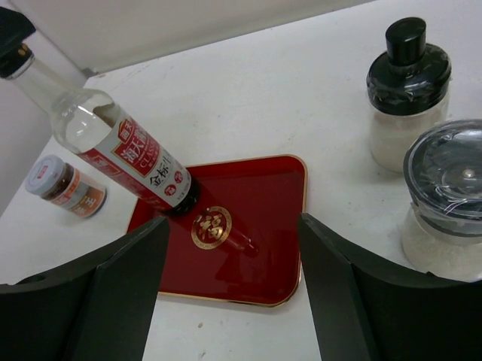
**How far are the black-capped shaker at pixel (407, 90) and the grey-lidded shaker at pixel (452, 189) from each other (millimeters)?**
Roughly 96 millimeters.

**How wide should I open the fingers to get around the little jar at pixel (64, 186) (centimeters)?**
5.9 centimeters

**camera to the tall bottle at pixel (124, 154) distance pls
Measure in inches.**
It's roughly 11.4 inches from the lens.

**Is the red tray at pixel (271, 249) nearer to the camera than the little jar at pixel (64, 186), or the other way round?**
The red tray is in front.

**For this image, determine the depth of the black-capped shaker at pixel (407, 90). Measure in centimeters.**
Roughly 21.5 centimeters from the viewpoint.

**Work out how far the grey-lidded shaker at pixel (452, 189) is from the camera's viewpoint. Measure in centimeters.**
It's 15.1 centimeters away.

